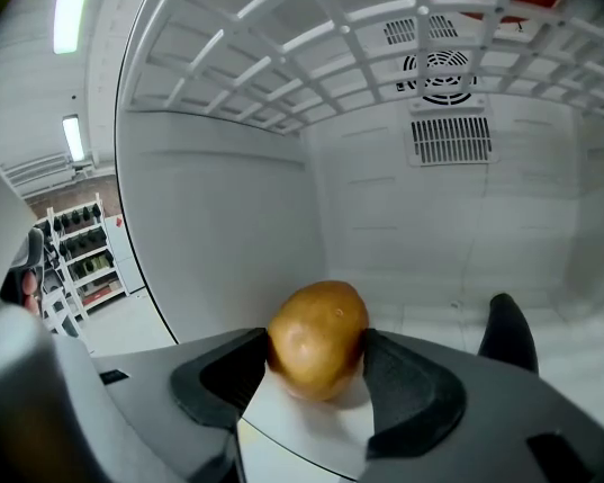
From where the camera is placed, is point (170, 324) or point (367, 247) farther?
point (367, 247)

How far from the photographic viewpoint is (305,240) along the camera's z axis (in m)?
0.19

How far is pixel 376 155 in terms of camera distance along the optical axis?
0.559 ft

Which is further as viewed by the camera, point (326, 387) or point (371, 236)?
point (371, 236)

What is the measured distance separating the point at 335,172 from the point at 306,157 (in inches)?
1.59

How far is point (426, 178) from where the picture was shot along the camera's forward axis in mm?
150

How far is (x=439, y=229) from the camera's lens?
0.507 feet

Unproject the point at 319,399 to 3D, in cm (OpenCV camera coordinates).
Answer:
(0.9, 9.1, 7.6)

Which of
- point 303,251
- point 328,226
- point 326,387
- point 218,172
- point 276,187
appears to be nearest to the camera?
point 326,387

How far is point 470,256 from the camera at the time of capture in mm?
139

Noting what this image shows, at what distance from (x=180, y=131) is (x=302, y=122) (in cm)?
10.8

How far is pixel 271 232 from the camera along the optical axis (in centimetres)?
15.2

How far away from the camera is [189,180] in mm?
96

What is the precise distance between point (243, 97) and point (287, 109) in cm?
4.4

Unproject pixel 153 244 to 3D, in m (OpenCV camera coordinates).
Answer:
(-0.086, 0.002, 0.082)

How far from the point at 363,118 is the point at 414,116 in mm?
56

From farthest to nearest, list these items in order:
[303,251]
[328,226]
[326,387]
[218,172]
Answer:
[328,226] → [303,251] → [218,172] → [326,387]

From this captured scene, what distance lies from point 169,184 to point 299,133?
158mm

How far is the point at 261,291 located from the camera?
0.465ft

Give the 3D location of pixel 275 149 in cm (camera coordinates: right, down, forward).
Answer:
(-2.7, -9.0, 15.4)

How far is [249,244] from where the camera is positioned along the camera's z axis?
13.3 centimetres

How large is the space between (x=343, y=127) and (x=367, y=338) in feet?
0.69

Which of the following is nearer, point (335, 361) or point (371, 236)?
point (335, 361)
